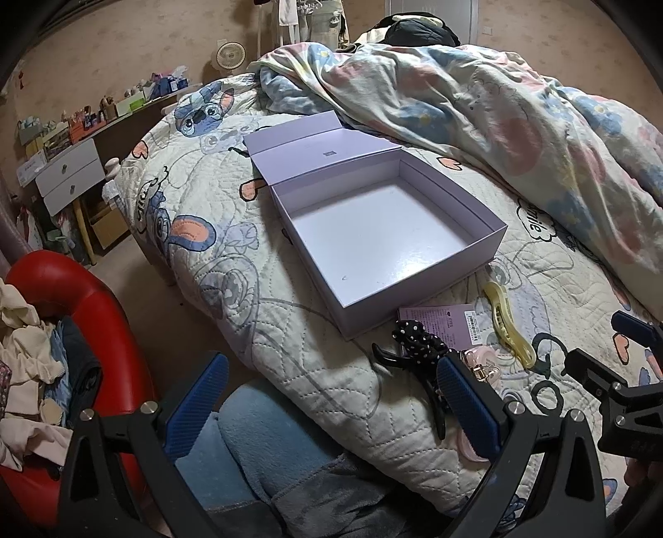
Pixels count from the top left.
Question: camera to point (501, 394) longer than camera to point (134, 323)? Answer yes or no.
Answer: no

Question: Please tell me the depth of point (356, 318) as seen from the camera. Tell me briefly.
Answer: Point (356, 318) appears at a camera distance of 0.221m.

Question: Looking at this photo, is point (405, 209) or point (176, 168) farther from where the picture was taken? Tell me briefly.
Answer: Comparing point (176, 168) and point (405, 209), the more distant object is point (176, 168).

Question: What depth would a depth sensor at the camera report for point (239, 207)? Tell me briefly.
Answer: The camera sees point (239, 207) at a depth of 0.373m.

Question: Can you tell how far point (378, 131) is from the camera? Tell me briefly.
Answer: Along the camera's viewing axis, point (378, 131) is 0.543m out.

